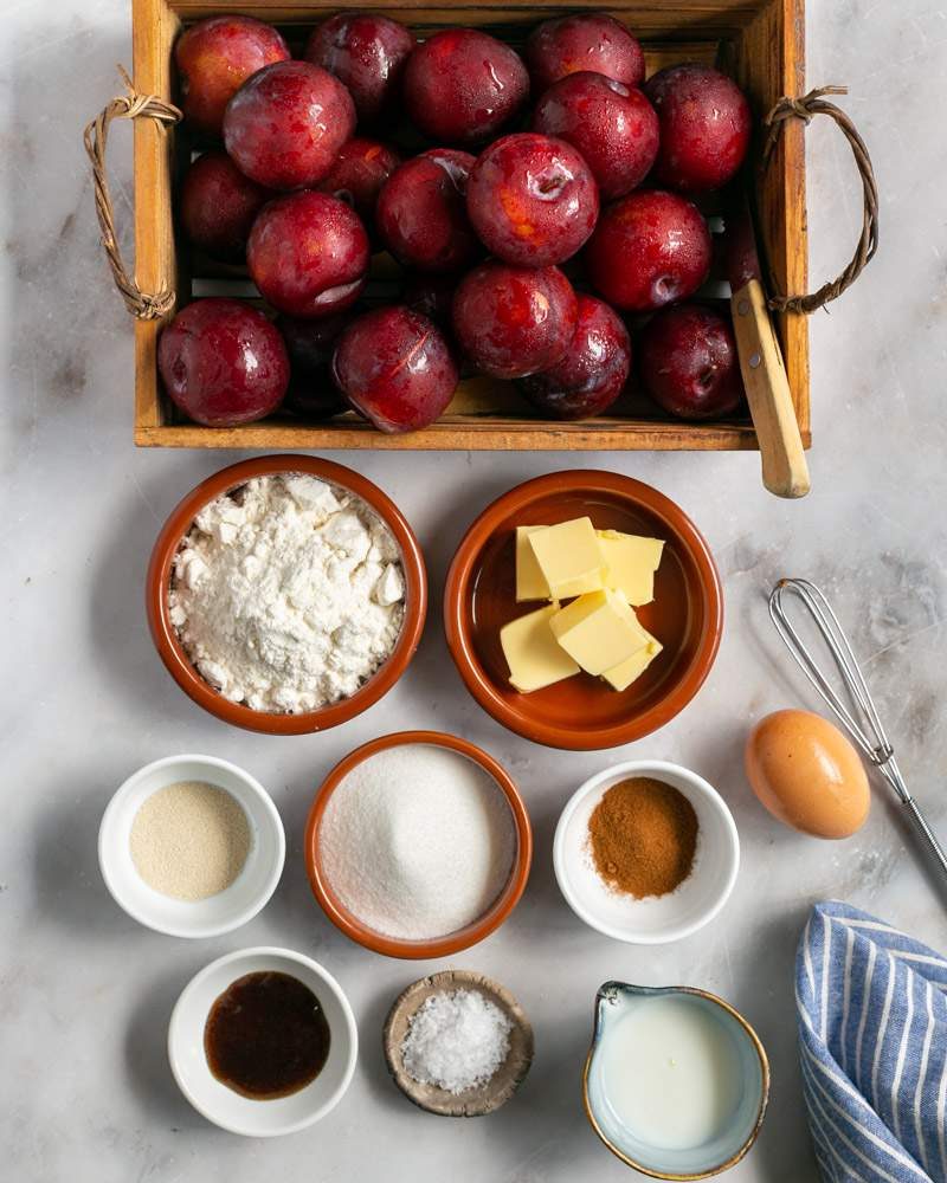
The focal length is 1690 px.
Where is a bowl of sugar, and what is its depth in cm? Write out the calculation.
Position in the image: (418, 845)
Opposite edges: (352, 937), (484, 752)
Size in pixels = sqrt((484 - 352)**2 + (937 - 752)**2) = 227 px
Real size ~ 9.6 cm
Distance = focal length * real size / size in pixels = 1690 * 9.6 / 227 = 71.5 cm
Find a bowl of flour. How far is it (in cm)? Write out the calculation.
Position in the image: (285, 595)
Opposite edges: (155, 640), (418, 548)
Size in pixels = sqrt((418 - 155)**2 + (640 - 548)**2) = 279 px
Real size ~ 11.4 cm
Distance = focal length * real size / size in pixels = 1690 * 11.4 / 279 = 69.1 cm
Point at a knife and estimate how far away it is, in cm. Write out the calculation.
Position in the image: (761, 359)
Opposite edges: (733, 193), (790, 496)
Size in pixels = sqrt((790 - 733)**2 + (496 - 193)**2) = 308 px
Real size ~ 11.9 cm
Distance = focal length * real size / size in pixels = 1690 * 11.9 / 308 = 65.3 cm
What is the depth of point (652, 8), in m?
0.672
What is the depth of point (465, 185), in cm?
63.3
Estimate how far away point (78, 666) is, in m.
0.736
